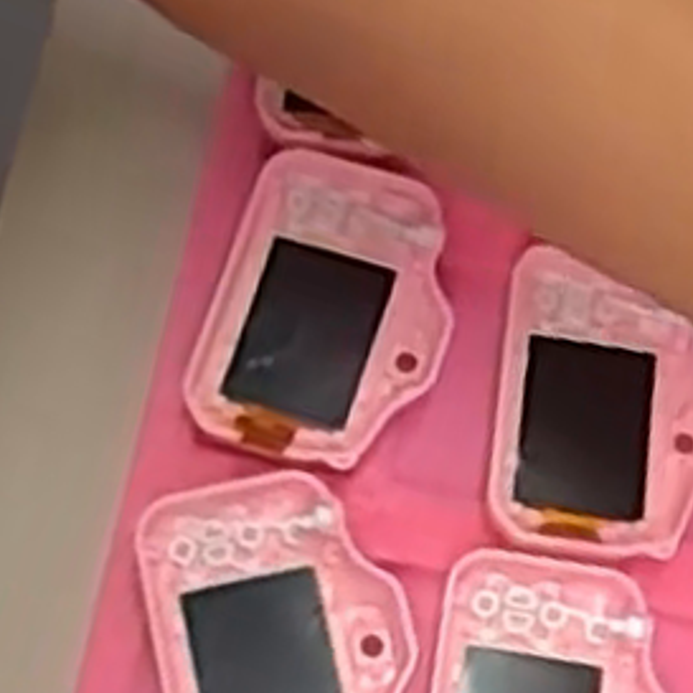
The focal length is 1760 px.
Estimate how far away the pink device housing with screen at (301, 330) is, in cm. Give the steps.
Endpoints: (381, 168), (274, 462)
Real size ≈ 8.4 cm
Size in pixels = sqrt((381 - 274)^2 + (462 - 168)^2) = 313 px
Distance = focal length * real size / size in pixels = 1760 * 8.4 / 313 = 47.2 cm
